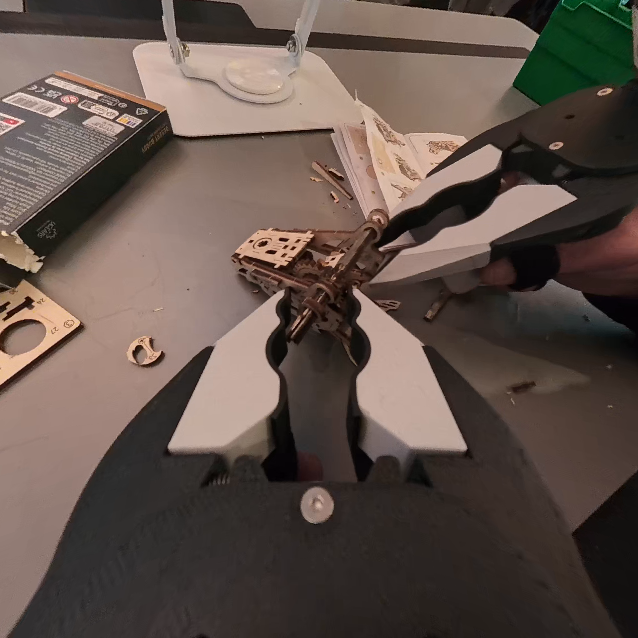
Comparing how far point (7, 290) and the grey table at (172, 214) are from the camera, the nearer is point (7, 290).
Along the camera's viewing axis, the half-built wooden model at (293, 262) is 157 mm out.
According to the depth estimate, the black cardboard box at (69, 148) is 182 mm from the camera.
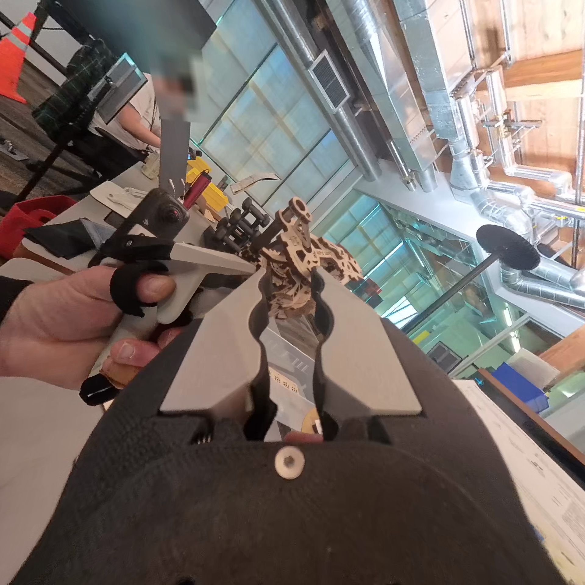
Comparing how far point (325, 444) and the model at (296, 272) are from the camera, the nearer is point (325, 444).
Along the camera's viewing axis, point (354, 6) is 2249 mm out.
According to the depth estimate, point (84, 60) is 1410 mm from the camera.
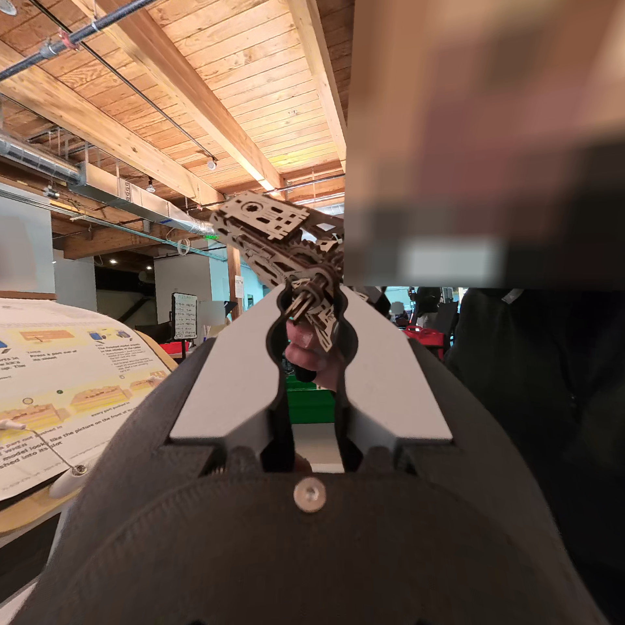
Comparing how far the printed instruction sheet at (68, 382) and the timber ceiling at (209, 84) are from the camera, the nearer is the printed instruction sheet.
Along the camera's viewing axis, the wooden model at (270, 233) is 143 mm out.
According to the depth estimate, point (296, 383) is 938 mm from the camera.
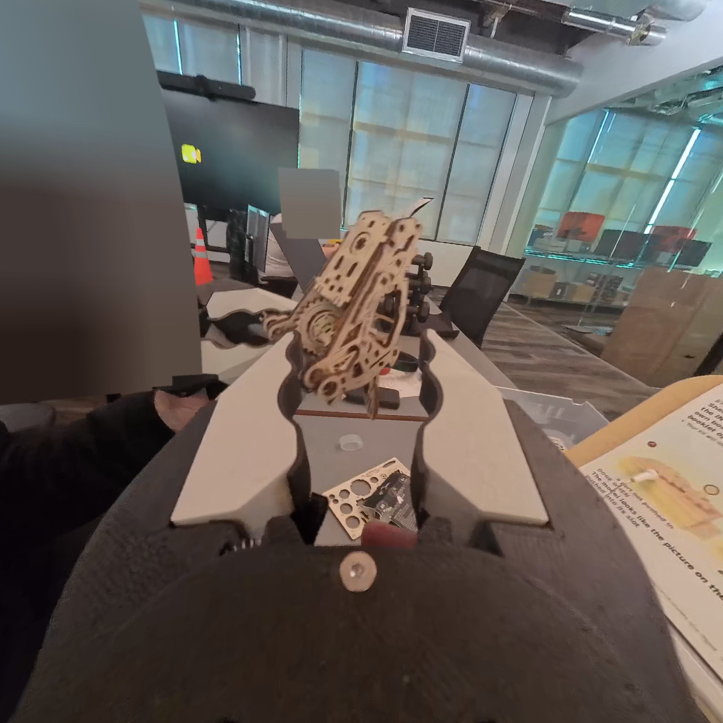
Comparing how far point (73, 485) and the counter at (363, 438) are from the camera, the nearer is point (73, 485).
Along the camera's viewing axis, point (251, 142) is 2992 mm out.
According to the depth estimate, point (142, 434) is 296 mm from the camera.
